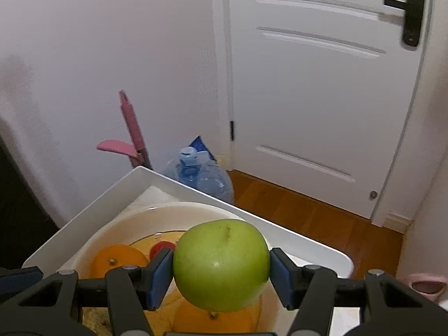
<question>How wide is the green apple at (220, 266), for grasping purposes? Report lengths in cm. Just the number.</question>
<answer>4.3</answer>
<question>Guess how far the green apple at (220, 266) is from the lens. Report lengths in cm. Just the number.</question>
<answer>11.5</answer>
